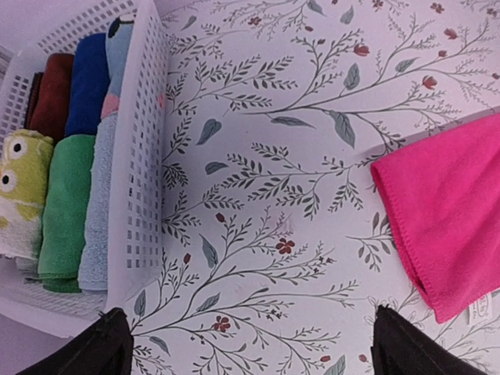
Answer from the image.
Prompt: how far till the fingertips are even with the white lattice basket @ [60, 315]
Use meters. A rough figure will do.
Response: Roughly 0.05 m ahead of the tips.

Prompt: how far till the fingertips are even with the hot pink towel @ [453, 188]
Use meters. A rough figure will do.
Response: Roughly 0.12 m ahead of the tips.

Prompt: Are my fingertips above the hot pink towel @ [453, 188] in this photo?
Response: No.

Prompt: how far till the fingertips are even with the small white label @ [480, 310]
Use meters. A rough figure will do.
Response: Roughly 0.05 m ahead of the tips.

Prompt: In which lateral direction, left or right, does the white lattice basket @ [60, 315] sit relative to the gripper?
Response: Left!

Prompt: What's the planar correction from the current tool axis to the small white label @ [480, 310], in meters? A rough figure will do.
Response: The in-plane displacement from the gripper axis to the small white label @ [480, 310] amounts to 0.19 m to the right and 0.09 m down.

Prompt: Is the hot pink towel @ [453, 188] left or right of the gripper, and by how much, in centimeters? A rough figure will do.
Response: 16 cm to the right.

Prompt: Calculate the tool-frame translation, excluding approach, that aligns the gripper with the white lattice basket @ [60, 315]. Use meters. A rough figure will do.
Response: It's 0.14 m to the left and 0.08 m down in the gripper's frame.

